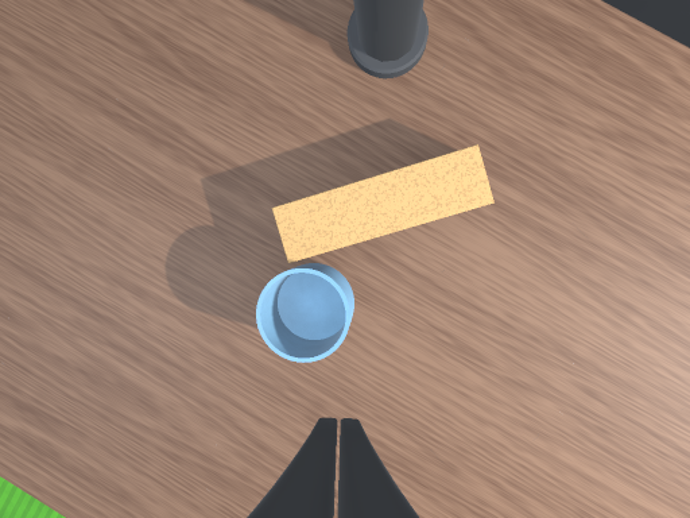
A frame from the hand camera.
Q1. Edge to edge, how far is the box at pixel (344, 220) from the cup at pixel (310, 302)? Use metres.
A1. 0.007 metres

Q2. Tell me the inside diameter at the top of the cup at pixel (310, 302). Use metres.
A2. 0.089 metres

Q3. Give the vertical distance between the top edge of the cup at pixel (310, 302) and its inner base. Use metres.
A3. 0.074 metres

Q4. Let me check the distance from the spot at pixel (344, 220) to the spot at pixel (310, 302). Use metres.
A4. 0.121 metres

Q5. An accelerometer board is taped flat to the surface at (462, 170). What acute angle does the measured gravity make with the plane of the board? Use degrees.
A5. 90°

